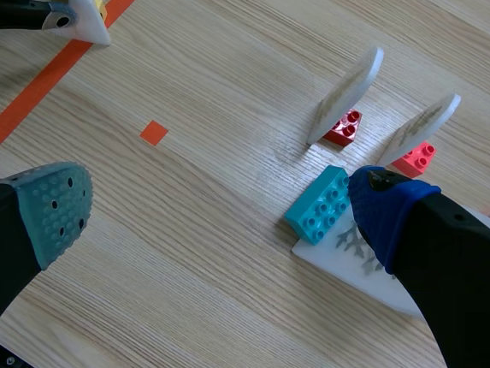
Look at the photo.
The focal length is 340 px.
Set the gripper width for the teal brick: how wide is it in centimetres?
Answer: 3.7 cm
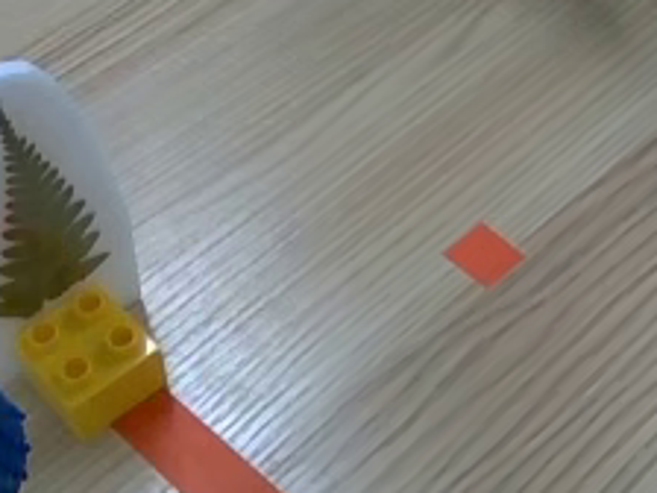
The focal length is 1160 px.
Set the gripper width for the yellow brick: how wide is it in centimetres?
Answer: 3.4 cm
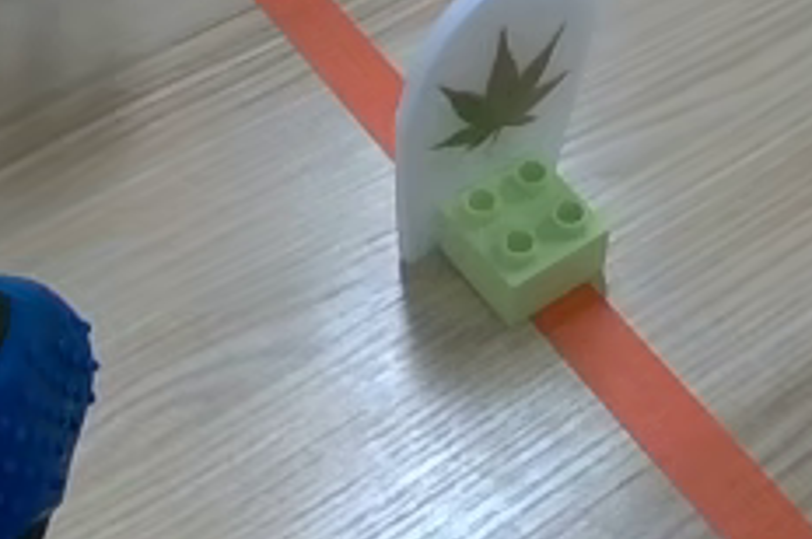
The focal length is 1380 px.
Set the gripper width for the green block: how wide is it in centimetres?
Answer: 3.7 cm
